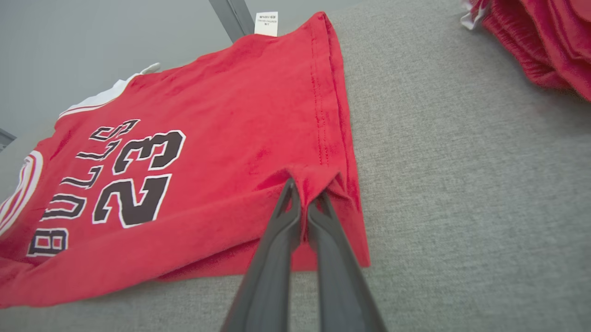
Estimate depth: the spot at (299, 321).
=> 113mm
If I drew a straight line from the spot at (269, 106) to the spot at (75, 139), how long would it be?
=> 265mm
Depth estimate for the spot at (480, 20), please.
=> 171mm
Report the depth value at the spot at (227, 55).
=> 257mm
Is it the spot at (250, 80) or the spot at (75, 139) that's farther from the camera?
=> the spot at (75, 139)
How far are the spot at (250, 80) and the spot at (480, 20) from each other?
=> 199mm
